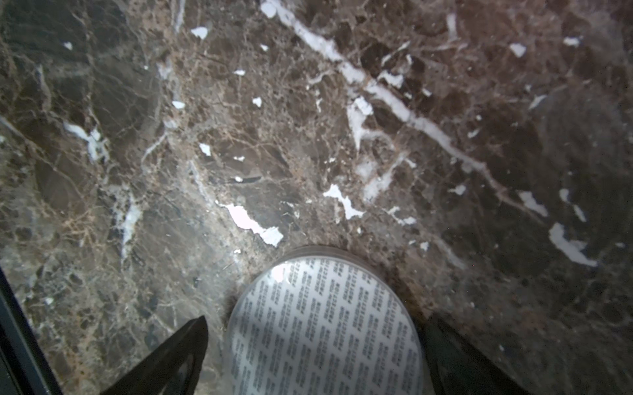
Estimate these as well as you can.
**Question:** Please tell me the depth of the spot at 492,161 as seen from the camera. (in meters) Number only.
**Answer:** 0.094

**Question:** distance from the spot at 441,337 to the spot at 291,69 in meters? Number only.
**Answer:** 0.123

**Question:** Find the real distance, not the image one, between the spot at 155,187 and the spot at 201,79. (in meters) Number only.
**Answer:** 0.057

**Question:** Let me know the depth of the spot at 252,270. (in meters) Number only.
**Answer:** 0.107

**Question:** The spot at 291,69 is how far from the camera in meters? Number only.
**Answer:** 0.106

**Question:** Is the spot at 155,187 out past 0.3 m from the camera?
**Answer:** No.

**Question:** Of the spot at 441,337 and the spot at 201,79, which is a longer way from the camera?
**Answer:** spot at 201,79

**Question:** Camera distance of the spot at 447,145 in meters? Number only.
**Answer:** 0.097

